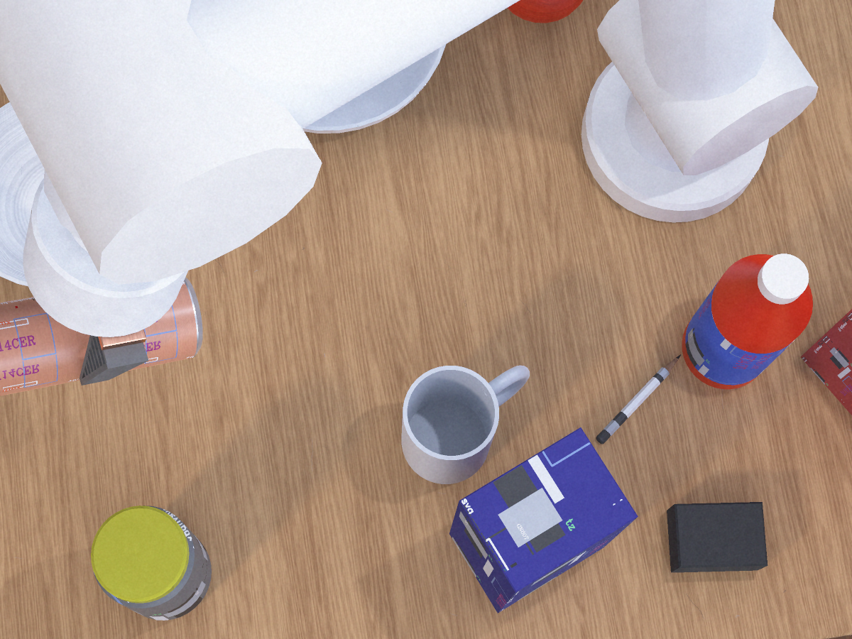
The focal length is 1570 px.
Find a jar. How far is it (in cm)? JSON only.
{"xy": [150, 562], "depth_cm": 100.2}
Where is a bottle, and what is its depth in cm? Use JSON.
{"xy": [747, 319], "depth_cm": 103.7}
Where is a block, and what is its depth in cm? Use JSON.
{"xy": [716, 537], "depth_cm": 111.0}
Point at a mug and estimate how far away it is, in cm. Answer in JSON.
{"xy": [454, 420], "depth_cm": 115.9}
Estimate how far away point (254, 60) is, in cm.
65.4
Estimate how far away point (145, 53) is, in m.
0.643
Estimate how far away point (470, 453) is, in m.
1.054
